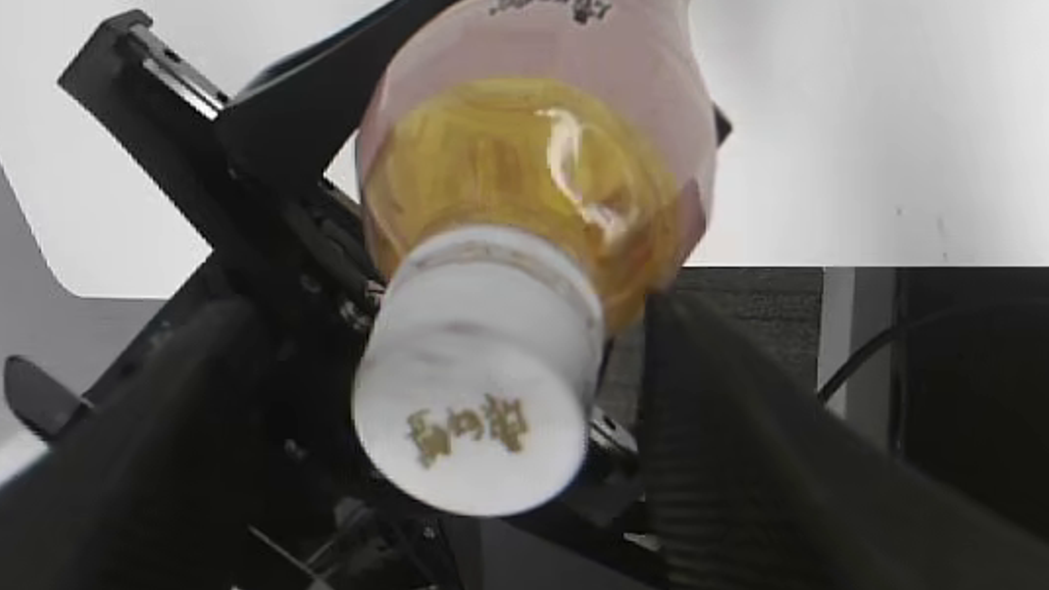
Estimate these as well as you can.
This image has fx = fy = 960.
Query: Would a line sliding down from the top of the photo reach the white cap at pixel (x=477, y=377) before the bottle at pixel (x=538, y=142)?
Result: no
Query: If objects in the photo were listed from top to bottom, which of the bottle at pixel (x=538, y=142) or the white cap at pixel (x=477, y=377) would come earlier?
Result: the bottle
